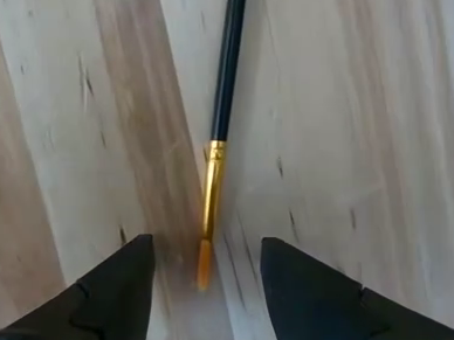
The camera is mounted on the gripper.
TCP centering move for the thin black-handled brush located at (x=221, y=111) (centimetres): right by 0.2 / up by 4.2
